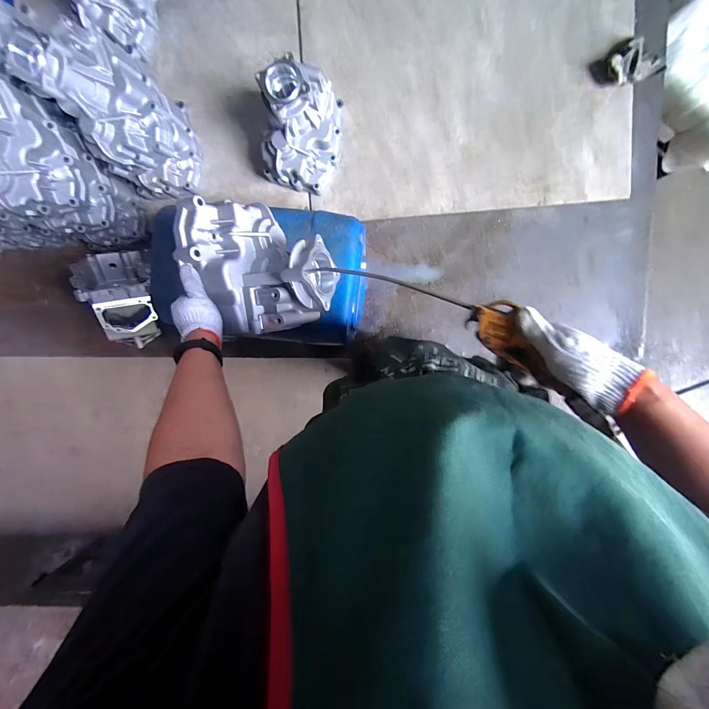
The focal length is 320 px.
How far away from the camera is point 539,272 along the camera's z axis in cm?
76.7

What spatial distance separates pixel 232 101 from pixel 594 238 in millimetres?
951

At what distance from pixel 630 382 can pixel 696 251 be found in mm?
932

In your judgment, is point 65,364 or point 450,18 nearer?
point 450,18

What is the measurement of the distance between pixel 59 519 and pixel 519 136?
2705mm

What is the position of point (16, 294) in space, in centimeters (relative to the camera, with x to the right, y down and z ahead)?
(-110.3, -19.8, 104.0)

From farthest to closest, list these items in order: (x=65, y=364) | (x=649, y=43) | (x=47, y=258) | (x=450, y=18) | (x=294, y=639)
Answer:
(x=65, y=364) > (x=47, y=258) > (x=450, y=18) > (x=649, y=43) > (x=294, y=639)

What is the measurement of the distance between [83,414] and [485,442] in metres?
2.213

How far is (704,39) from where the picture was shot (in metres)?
0.649

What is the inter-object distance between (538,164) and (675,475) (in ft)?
2.318

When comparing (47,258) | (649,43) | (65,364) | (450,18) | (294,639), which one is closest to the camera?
(294,639)

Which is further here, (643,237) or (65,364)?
(65,364)

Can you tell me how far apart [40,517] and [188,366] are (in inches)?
86.93

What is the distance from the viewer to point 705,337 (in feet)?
2.972

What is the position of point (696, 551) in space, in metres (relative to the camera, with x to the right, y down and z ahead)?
(0.174, 0.100, 0.162)

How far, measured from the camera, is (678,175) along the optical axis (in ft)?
2.536

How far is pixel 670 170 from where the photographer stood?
77.8 centimetres

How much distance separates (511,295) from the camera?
2.584 feet

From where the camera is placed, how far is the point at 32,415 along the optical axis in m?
1.598

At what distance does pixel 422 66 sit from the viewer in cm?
73.7

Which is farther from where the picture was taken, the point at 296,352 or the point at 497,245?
the point at 296,352

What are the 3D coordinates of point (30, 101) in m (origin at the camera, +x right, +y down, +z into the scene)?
(-0.619, -0.483, 0.607)

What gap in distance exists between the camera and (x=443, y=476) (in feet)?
0.513
